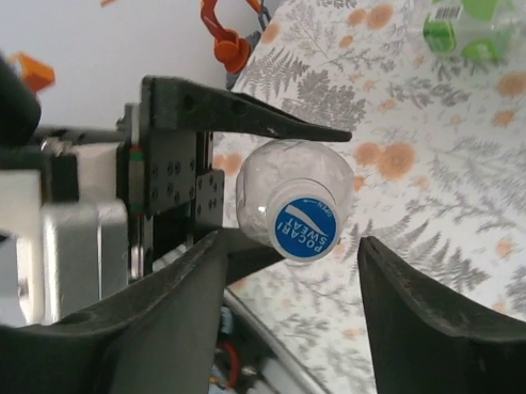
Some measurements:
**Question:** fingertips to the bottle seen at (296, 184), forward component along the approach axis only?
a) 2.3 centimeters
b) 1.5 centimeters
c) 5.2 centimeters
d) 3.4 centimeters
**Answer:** d)

